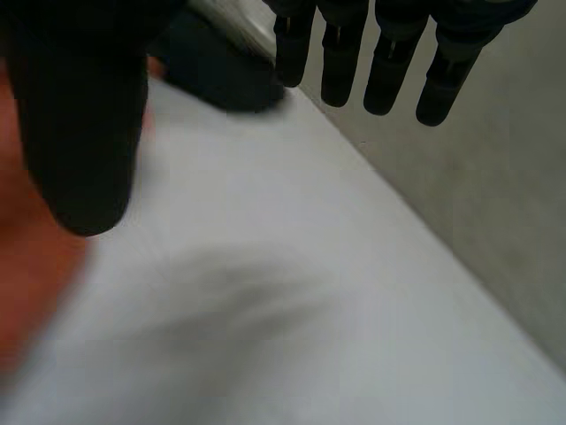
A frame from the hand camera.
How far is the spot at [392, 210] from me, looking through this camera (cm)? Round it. 60 centimeters, roughly.
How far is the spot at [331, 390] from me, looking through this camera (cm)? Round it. 24 centimeters, roughly.
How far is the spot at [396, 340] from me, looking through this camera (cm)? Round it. 33 centimeters, roughly.
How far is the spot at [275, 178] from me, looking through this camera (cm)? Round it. 43 centimeters, roughly.
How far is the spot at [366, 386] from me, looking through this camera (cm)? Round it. 27 centimeters, roughly.
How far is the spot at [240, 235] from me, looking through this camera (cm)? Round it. 31 centimeters, roughly.
